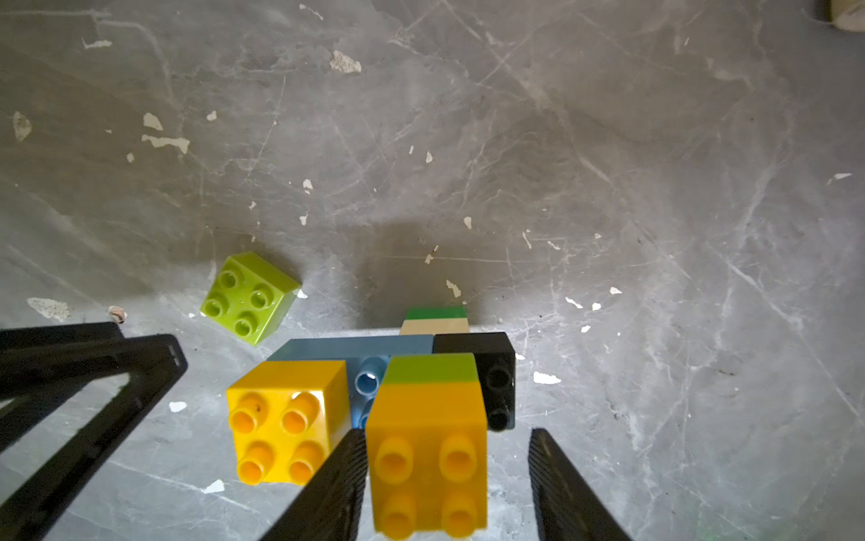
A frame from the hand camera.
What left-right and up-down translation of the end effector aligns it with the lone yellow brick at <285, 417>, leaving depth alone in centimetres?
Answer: Translate 5.0 cm to the left and 0.8 cm up.
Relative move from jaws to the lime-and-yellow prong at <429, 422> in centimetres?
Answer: 0.4 cm to the left, 1.9 cm up and 0.8 cm back, relative to the hand.
